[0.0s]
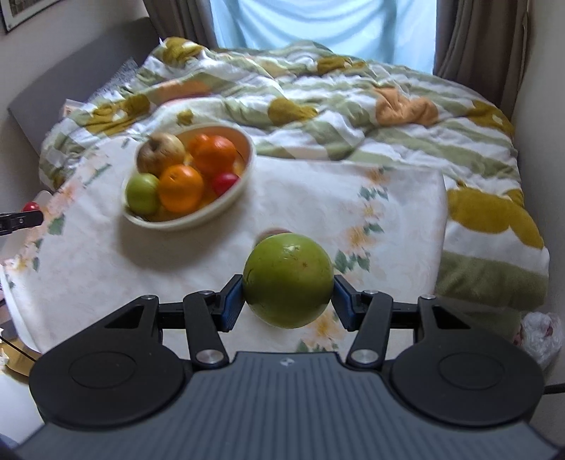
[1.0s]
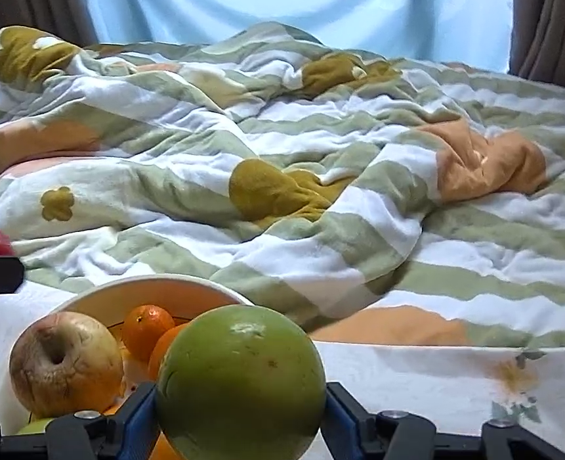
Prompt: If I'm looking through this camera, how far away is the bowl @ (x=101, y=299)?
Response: 32.9 centimetres

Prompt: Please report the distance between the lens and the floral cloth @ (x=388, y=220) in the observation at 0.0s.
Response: 27.2 centimetres

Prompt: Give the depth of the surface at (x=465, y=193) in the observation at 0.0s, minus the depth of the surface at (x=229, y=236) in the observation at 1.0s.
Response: -27.2 centimetres

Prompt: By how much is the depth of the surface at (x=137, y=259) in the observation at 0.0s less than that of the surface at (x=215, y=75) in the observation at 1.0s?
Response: 71.4 centimetres

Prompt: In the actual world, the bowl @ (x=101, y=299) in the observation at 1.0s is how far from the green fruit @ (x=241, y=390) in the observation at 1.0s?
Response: 25.2 centimetres

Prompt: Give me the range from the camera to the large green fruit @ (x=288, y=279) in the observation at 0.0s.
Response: 11.1 centimetres

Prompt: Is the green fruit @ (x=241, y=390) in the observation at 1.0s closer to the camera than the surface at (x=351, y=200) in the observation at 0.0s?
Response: Yes

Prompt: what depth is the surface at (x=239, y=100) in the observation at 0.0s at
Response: 77.8 centimetres

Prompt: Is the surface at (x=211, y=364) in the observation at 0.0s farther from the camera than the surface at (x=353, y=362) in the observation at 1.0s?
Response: No

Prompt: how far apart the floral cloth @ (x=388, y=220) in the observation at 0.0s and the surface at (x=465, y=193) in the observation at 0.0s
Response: 27.7 centimetres

